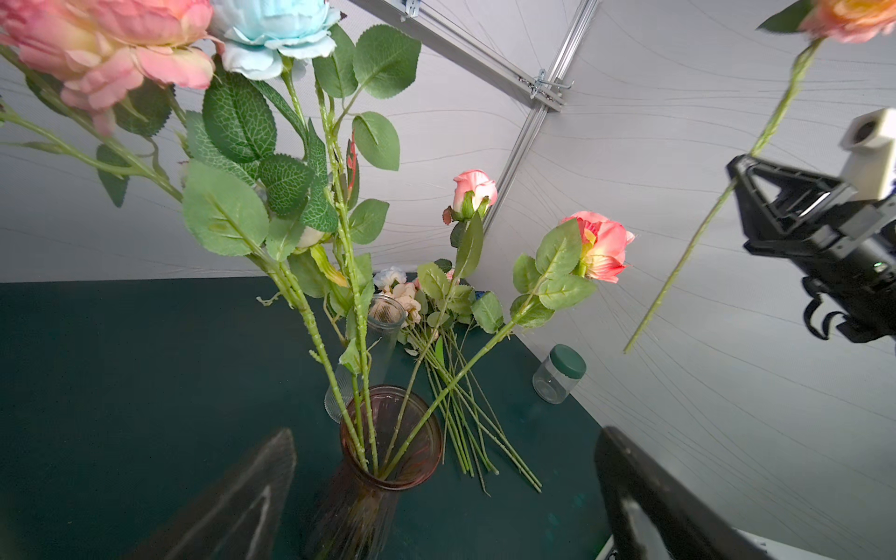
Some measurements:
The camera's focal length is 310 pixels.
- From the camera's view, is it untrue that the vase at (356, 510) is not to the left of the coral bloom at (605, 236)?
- Yes
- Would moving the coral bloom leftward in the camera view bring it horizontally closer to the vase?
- Yes
